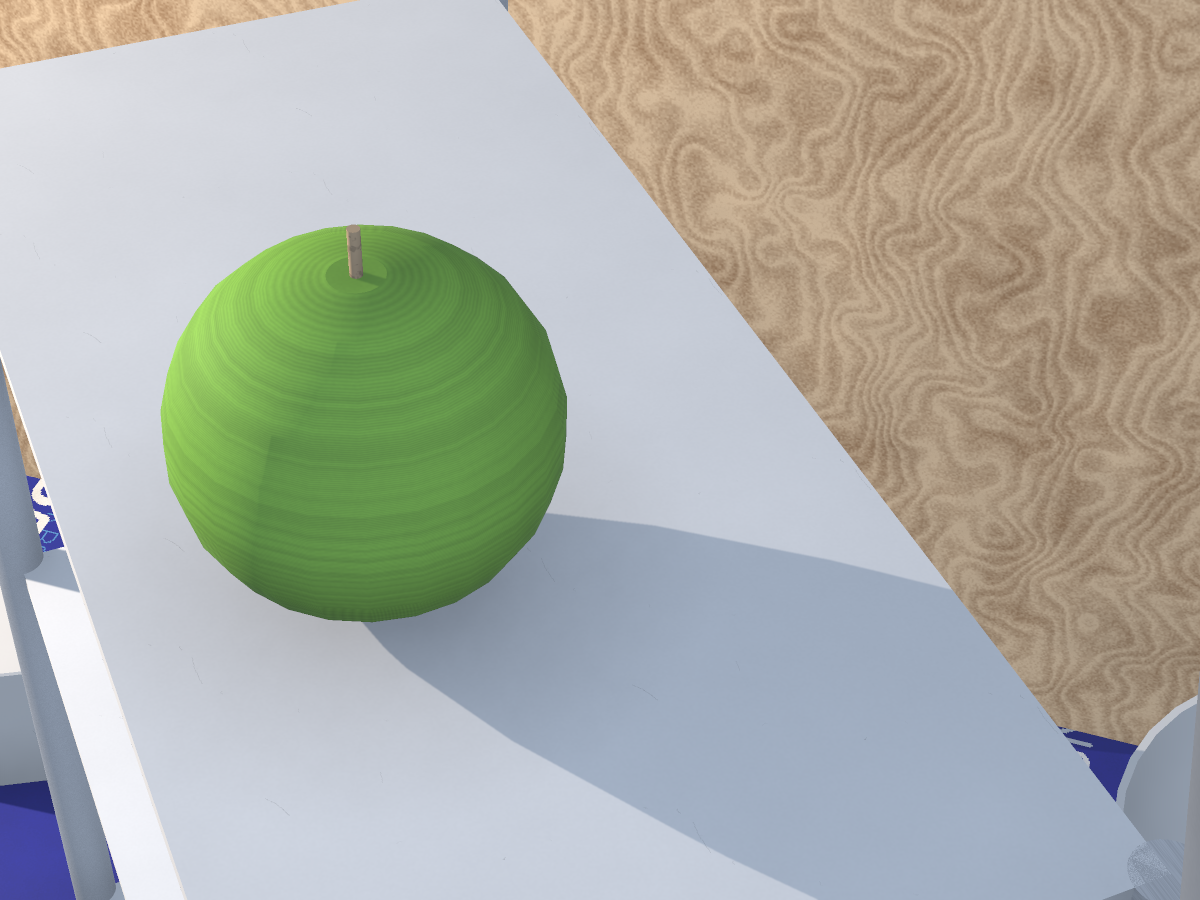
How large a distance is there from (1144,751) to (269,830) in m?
0.491

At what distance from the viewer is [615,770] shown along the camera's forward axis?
38.1 centimetres

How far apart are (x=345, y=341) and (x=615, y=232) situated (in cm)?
15.5

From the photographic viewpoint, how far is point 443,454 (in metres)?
0.364

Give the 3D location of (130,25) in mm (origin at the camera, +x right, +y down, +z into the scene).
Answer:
(-271, -245, 1196)

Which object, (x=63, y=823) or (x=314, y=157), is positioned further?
(x=63, y=823)

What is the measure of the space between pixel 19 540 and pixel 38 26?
2.121 feet

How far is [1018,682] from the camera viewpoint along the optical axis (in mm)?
400

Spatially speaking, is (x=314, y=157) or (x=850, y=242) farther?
(x=850, y=242)

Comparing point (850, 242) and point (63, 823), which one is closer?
point (63, 823)

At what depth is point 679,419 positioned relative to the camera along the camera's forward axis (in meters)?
0.455

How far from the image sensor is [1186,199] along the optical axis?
3.480ft

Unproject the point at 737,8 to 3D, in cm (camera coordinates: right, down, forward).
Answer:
(7.1, -22.8, 106.8)

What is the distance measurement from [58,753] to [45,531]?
0.235m

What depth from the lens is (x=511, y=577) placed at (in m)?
0.418

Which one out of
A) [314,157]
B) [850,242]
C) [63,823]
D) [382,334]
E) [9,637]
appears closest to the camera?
[382,334]

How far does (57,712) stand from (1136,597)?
73.8 centimetres

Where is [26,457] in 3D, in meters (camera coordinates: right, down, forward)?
(-0.408, 0.005, 1.474)

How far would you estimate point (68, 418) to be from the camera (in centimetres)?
45.1

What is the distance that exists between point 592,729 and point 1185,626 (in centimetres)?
92.9

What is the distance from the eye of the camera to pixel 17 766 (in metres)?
0.820

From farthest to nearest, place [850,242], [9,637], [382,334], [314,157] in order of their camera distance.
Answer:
1. [850,242]
2. [9,637]
3. [314,157]
4. [382,334]

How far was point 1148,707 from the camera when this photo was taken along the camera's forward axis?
4.259 feet
